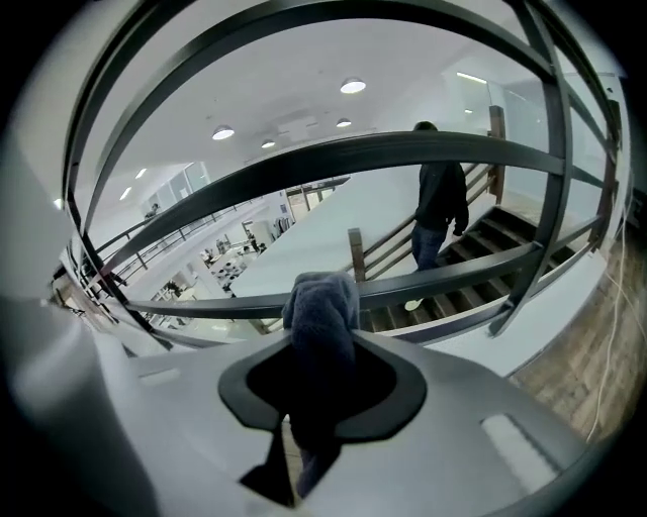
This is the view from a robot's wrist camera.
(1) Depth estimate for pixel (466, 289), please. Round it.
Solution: About 1.1 metres.
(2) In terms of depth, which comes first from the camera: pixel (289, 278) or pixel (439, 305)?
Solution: Pixel (439, 305).
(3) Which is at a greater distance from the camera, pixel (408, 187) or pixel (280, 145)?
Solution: Pixel (280, 145).
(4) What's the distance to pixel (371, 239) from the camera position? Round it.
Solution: About 1.7 metres.
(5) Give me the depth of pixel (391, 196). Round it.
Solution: About 1.5 metres.
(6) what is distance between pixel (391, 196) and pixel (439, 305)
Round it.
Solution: About 1.2 metres.
